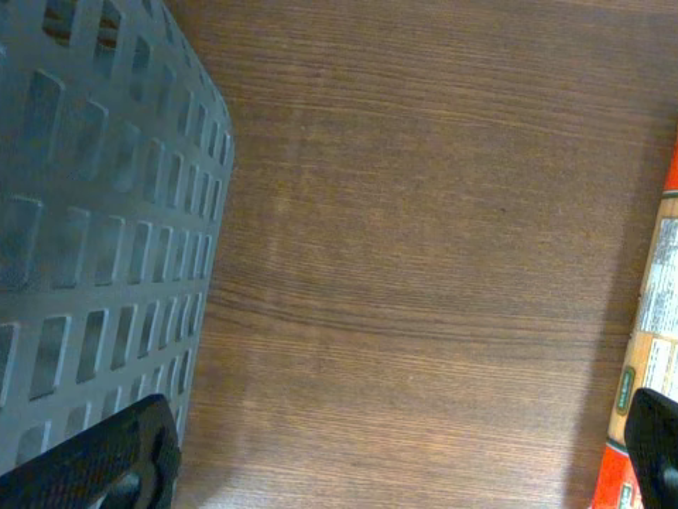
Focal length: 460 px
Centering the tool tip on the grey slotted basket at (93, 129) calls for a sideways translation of 12.0 cm left.
